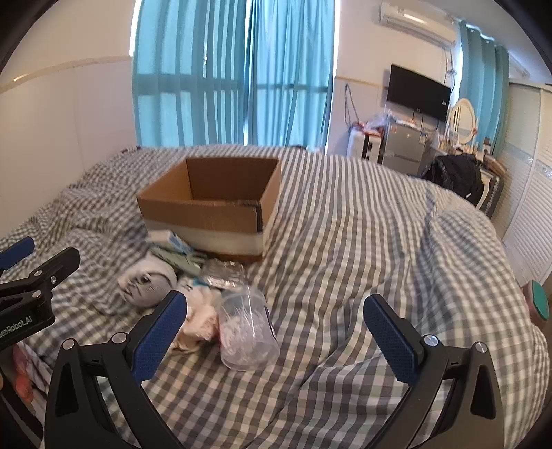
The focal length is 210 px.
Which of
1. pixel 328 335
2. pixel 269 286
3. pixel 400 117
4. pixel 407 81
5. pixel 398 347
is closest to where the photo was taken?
pixel 398 347

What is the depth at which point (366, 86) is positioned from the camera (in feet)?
5.347

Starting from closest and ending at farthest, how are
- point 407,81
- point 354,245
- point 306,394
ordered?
point 306,394 < point 354,245 < point 407,81

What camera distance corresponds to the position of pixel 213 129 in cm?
153.9

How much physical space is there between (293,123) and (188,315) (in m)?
2.375

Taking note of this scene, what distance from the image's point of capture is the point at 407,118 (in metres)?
1.656

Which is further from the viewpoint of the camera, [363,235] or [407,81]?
[407,81]

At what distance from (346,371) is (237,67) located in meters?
2.302

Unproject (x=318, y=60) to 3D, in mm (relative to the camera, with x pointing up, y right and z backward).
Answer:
(1801, 447, -1672)

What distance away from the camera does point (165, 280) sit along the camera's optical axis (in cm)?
22.1

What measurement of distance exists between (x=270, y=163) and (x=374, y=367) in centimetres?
38.5

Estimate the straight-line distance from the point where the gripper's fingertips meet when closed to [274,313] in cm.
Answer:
14.8

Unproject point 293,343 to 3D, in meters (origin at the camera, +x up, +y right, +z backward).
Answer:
(-0.126, 0.020, -0.218)

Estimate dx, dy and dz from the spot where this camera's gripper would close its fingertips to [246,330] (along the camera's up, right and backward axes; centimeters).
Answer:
(-6.4, -3.1, -7.0)

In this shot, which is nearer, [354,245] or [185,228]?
[185,228]

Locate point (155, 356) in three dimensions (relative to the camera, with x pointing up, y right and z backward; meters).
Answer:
(-0.050, -0.049, -0.065)

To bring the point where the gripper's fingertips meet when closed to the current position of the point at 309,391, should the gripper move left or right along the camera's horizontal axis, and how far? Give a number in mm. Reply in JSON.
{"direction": "right", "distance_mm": 31}

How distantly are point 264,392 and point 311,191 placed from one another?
1.386 feet

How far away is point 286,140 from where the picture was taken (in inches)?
89.65

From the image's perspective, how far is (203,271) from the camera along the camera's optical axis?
279 mm

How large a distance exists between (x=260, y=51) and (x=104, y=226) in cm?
234.9

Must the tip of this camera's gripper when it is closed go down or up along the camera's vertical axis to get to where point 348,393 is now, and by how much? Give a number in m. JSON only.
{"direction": "down", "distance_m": 0.106}

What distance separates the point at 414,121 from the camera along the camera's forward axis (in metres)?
1.646

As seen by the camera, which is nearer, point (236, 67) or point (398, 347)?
point (398, 347)

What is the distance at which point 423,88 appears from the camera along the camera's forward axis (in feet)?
4.492

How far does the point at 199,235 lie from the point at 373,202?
38.2 centimetres

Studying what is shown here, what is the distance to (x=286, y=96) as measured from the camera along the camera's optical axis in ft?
6.504
